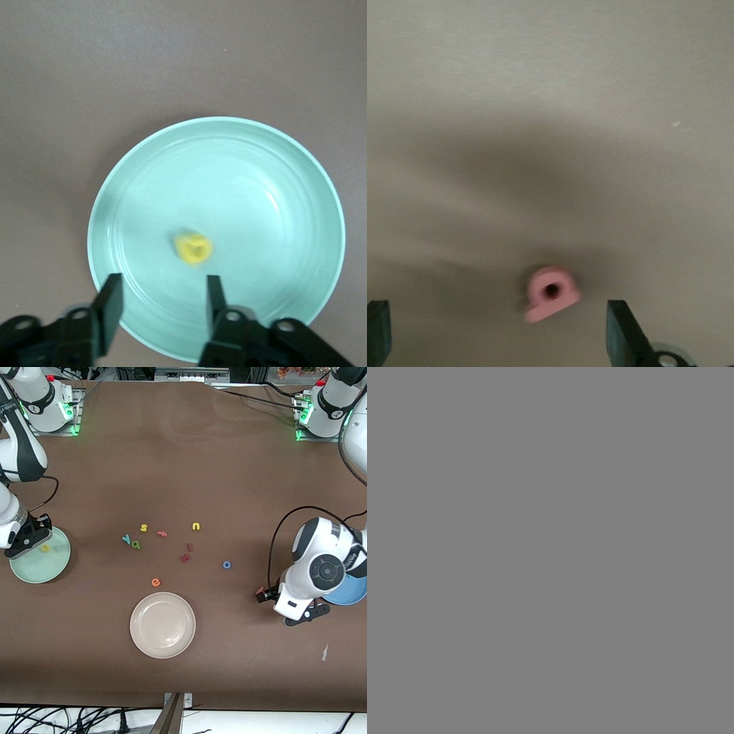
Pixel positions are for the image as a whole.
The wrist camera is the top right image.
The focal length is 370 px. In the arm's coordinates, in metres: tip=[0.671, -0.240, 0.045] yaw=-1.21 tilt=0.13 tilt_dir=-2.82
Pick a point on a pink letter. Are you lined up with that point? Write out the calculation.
Pink letter: at (550, 291)
Where the gripper would land: (505, 256)
Offset right in the picture ~ 0.026 m
Offset up in the picture ~ -0.022 m
Picture right, in the arm's axes = (cos(yaw), sin(yaw)) = (cos(-1.21), sin(-1.21)) = (0.353, -0.936)
Picture up, in the arm's axes = (-sin(yaw), cos(yaw)) = (0.936, 0.353)
Move = offset right * picture right + offset up * picture up = 0.026 * (0.353, -0.936) + (-0.022) * (0.936, 0.353) = (-0.011, -0.032) m
Target = tip + move = (0.671, -0.240) + (-0.011, -0.032) = (0.660, -0.272) m
Length of the move = sqrt((-0.011)**2 + (-0.032)**2) = 0.034 m
Lined up (within 0.02 m)? 0.034 >= 0.02, so no
